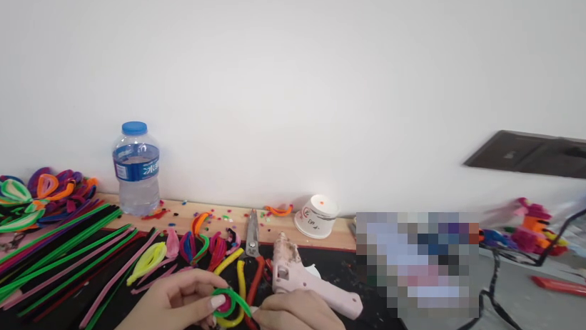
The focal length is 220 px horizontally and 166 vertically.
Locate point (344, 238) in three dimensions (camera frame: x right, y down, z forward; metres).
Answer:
(0.081, 0.166, 0.485)

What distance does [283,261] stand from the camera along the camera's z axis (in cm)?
36.9

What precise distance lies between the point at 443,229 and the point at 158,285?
1.517ft

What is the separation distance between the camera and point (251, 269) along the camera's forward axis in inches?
14.65

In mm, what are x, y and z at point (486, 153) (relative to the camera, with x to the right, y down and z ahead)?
(283, -32, 426)

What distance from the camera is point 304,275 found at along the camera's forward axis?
0.364m

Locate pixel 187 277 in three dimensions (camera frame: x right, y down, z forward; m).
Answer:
(-0.124, 0.169, 0.277)

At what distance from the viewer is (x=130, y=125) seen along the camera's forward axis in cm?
25.0

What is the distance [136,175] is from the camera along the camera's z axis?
292 mm

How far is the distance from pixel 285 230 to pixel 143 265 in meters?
0.237

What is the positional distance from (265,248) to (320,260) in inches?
3.48

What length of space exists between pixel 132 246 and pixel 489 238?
60.9 centimetres

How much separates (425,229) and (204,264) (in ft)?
1.314

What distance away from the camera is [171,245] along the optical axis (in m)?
0.347

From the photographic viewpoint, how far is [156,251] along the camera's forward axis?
33.5cm

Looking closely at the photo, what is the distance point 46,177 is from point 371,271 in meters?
0.609

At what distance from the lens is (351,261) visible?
44.2 cm

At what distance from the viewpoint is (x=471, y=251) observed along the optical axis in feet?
1.553
